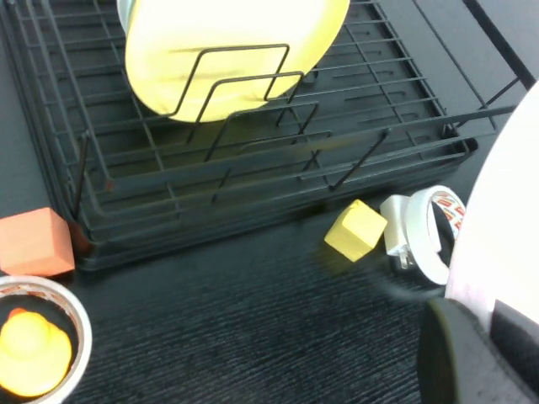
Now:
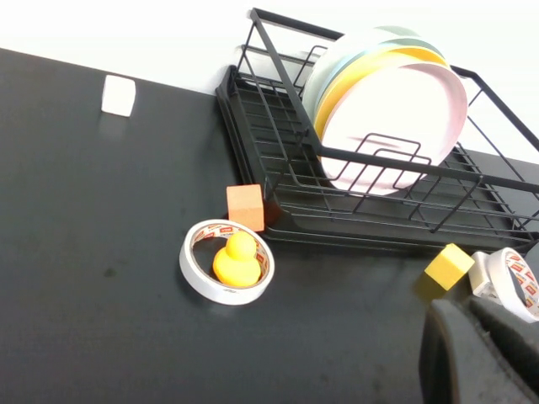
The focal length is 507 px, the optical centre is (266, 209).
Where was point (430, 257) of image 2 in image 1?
[335, 215]
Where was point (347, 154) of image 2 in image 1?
[166, 167]
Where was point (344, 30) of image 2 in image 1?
out of view
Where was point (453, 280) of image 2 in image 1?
[360, 253]
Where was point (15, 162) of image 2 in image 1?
out of view
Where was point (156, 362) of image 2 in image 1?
out of view
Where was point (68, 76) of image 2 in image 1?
out of view
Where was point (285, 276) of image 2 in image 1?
[115, 335]
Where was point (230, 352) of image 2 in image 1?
out of view
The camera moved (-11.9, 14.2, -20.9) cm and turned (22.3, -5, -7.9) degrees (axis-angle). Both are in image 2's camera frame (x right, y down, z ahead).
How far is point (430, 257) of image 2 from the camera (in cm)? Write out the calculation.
Same point in image 1: (335, 215)
Lens distortion: small
With the camera's turn undone = (335, 215) rotated by (-22.3, 5, 7.9) degrees = (373, 440)
Shift in y = 440 − 257 = 183 px
Pixels from centre = 440 − 209 = 231 px
Depth = (focal length × move down − pixels from centre × move ahead) / shift = (507 × 14.2 − 231 × (-20.9)) / 183 = (7199.4 − (-4827.9)) / 183 = 12027.3 / 183 = 65.7 cm
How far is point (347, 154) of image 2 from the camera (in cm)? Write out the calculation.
Same point in image 1: (166, 167)
Lens distortion: small
With the camera's turn undone = (166, 167) rotated by (-22.3, 5, 7.9) degrees = (202, 357)
Shift in y = 357 − 154 = 203 px
Pixels from centre = 357 − 209 = 148 px
Depth = (focal length × move down − pixels from centre × move ahead) / shift = (507 × 14.2 − 148 × (-20.9)) / 203 = (7199.4 − (-3093.2)) / 203 = 10292.6 / 203 = 50.7 cm
